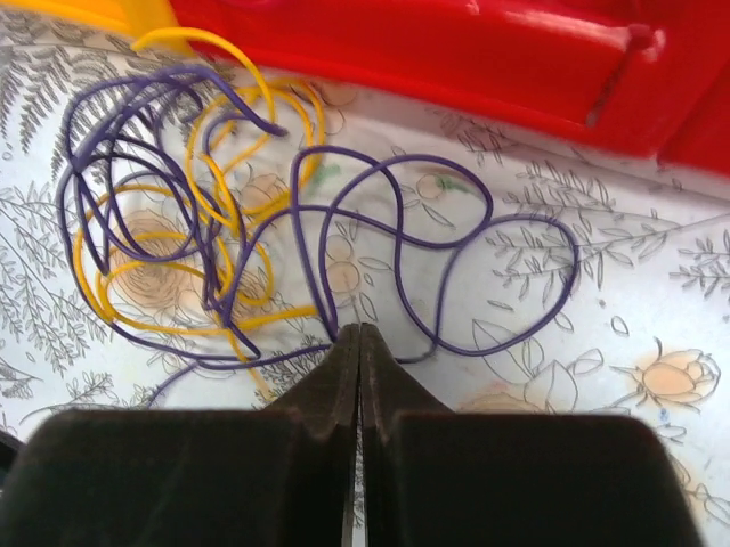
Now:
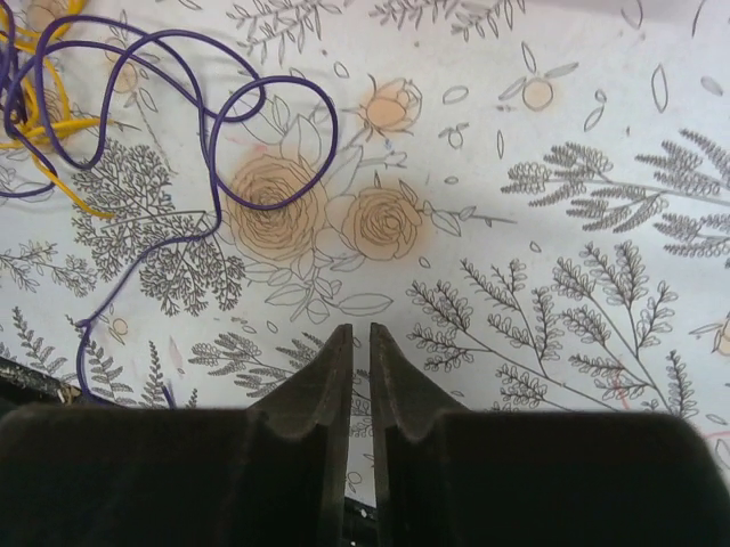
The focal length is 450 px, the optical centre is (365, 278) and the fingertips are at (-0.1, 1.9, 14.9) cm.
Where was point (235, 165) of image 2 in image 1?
[464, 396]
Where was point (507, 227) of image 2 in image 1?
out of view
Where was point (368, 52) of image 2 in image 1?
[660, 314]
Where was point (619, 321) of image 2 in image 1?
out of view
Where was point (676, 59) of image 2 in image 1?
out of view
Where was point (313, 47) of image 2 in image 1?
[588, 295]
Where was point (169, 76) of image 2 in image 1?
[399, 290]
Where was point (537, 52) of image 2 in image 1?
out of view
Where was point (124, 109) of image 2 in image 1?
[337, 310]
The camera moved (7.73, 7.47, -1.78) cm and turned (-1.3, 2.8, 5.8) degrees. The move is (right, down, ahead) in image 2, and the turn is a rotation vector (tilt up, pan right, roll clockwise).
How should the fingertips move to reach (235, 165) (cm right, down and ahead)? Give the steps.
Same point in image 1: (464, 396)
Lens distortion: small
With the camera's turn undone = (464, 396) rotated by (1.3, -2.8, -5.8) degrees = (451, 375)
Shift in x = 451 − 235 = 216 px
Pixels from centre = 451 − 365 = 86 px
Depth = (focal length × move right − pixels from centre × move ahead) / shift = (450 × 7.73 − 86 × (-1.78)) / 216 = (3478.5 − (-153.08)) / 216 = 3631.58 / 216 = 16.8 cm
Right of the camera = (x − centre x) × depth / focal length = (235 − 365) × 16.8 / 450 = -4.9 cm
Down from the camera = (y − centre y) × depth / focal length = (165 − 278) × 16.8 / 450 = -4.2 cm
From the fingertips = (right, down, depth) − fingertips = (-4.9, -4.2, 16.8) − (-0.1, 1.9, 14.9) = (-4.8, -6.1, 1.9) cm
Would the fingertips close on that exact spot? no
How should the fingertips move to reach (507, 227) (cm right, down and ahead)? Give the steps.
Same point in image 1: out of view, so can't triangulate
Depth by eye ≈ 15.1 cm
Right of the camera = (x − centre x) × depth / focal length = (507 − 365) × 15.1 / 450 = 4.8 cm
Down from the camera = (y − centre y) × depth / focal length = (227 − 278) × 15.1 / 450 = -1.7 cm
From the fingertips = (right, down, depth) − fingertips = (4.8, -1.7, 15.1) − (-0.1, 1.9, 14.9) = (4.9, -3.6, 0.2) cm
Would the fingertips close on that exact spot? no
